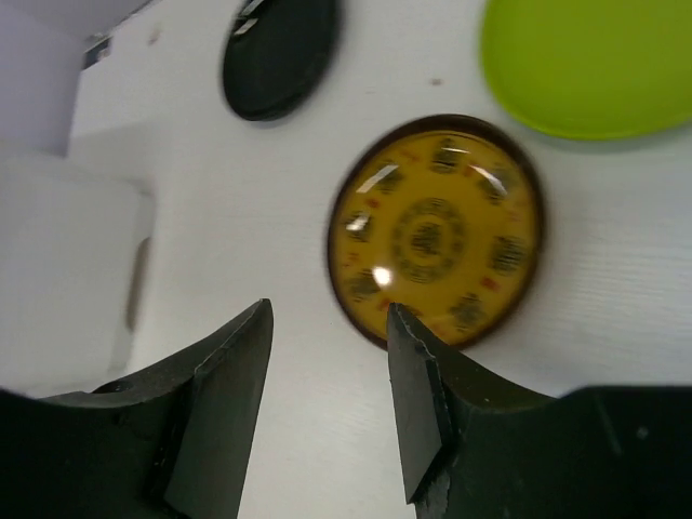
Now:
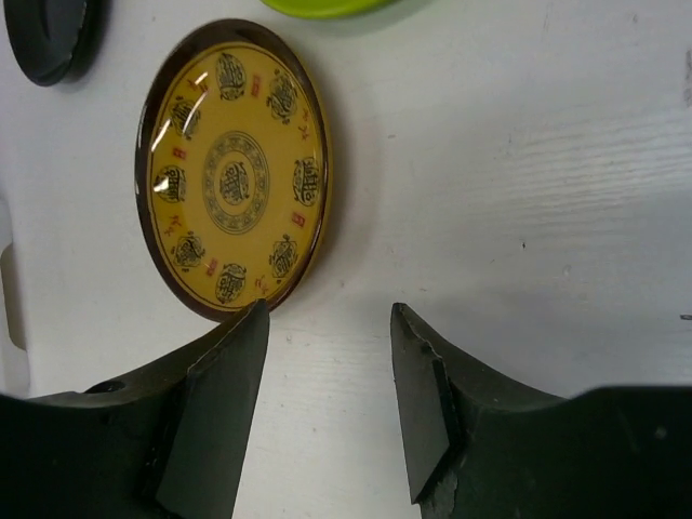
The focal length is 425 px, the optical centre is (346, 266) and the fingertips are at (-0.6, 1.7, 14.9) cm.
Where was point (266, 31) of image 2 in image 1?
[501, 133]
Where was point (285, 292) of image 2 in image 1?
[467, 341]
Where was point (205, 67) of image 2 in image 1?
[423, 144]
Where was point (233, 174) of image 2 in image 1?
[426, 232]
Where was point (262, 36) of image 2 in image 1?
[495, 135]
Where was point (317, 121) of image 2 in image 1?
[535, 212]
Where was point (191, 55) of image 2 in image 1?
[416, 132]
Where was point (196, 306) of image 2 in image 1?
[365, 334]
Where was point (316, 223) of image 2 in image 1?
[514, 291]
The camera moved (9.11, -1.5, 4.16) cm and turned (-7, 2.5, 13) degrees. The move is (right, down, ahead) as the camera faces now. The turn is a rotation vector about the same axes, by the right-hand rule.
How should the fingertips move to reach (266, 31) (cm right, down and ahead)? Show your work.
In image 1: (501, 133)
Lens distortion: small
Without the rotation = (501, 133) rotated by (7, -2.5, -13) degrees = (447, 45)
Shift in x = 447 - 266 = 181 px
Pixels from centre = 447 - 346 = 101 px
Depth = (focal length · move right - pixels from centre · move ahead) / shift = (425 · 9.11 - 101 · 4.16) / 181 = (3871.75 - 420.16) / 181 = 3451.59 / 181 = 19.1 cm
Right of the camera = (x - centre x) · depth / focal length = (266 - 346) · 19.1 / 425 = -3.6 cm
Down from the camera = (y - centre y) · depth / focal length = (31 - 266) · 19.1 / 425 = -10.6 cm
From the fingertips = (right, down, depth) - fingertips = (-3.6, -10.6, 19.1) - (-0.6, 1.7, 14.9) = (-3.0, -12.3, 4.2) cm
Between the fingers? no
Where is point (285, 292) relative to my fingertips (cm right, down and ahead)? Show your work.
In image 1: (467, 341)
Lens distortion: small
Without the rotation = (467, 341) rotated by (7, -2.5, -13) degrees = (454, 262)
Shift in x = 454 - 285 = 169 px
Pixels from centre = 454 - 346 = 108 px
Depth = (focal length · move right - pixels from centre · move ahead) / shift = (425 · 9.11 - 108 · 4.16) / 169 = (3871.75 - 449.28) / 169 = 3422.47 / 169 = 20.3 cm
Right of the camera = (x - centre x) · depth / focal length = (285 - 346) · 20.3 / 425 = -2.9 cm
Down from the camera = (y - centre y) · depth / focal length = (292 - 266) · 20.3 / 425 = 1.2 cm
From the fingertips = (right, down, depth) - fingertips = (-2.9, 1.2, 20.3) - (-0.6, 1.7, 14.9) = (-2.3, -0.5, 5.4) cm
Between the fingers? no
